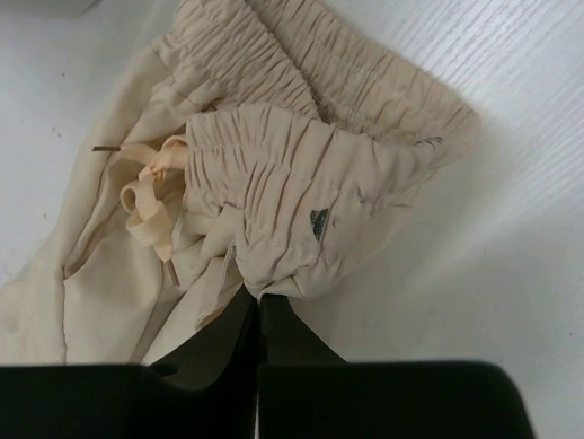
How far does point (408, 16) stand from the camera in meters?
0.20

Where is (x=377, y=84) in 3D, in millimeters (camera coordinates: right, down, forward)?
(38, -61, 200)

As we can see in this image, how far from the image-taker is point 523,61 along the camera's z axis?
0.613ft

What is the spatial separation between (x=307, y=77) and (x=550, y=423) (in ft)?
0.66

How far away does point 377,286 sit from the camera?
0.24m

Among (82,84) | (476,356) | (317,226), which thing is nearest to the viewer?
(317,226)

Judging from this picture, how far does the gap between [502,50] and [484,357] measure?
5.62 inches

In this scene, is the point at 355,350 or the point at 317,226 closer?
the point at 317,226

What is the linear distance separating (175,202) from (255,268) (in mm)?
74

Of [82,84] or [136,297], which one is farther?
[82,84]

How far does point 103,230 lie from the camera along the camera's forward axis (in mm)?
218

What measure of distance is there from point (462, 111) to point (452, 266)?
0.07 metres

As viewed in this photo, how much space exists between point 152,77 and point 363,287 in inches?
5.89

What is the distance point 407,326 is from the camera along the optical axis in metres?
0.23

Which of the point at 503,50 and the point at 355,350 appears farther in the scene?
the point at 355,350

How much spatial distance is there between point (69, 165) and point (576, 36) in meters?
0.33

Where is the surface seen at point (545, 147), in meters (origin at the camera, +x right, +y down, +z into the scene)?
(0.107, -0.030, 0.189)

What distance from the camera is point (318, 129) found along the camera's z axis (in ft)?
0.48

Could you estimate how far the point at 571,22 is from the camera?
17.7 centimetres

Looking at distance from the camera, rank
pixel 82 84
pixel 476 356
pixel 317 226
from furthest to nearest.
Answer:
pixel 82 84 → pixel 476 356 → pixel 317 226

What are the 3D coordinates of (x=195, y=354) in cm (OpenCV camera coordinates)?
(-1.8, 2.5, 8.2)

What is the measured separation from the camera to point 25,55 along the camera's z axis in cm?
34.0

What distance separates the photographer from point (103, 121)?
0.20 meters
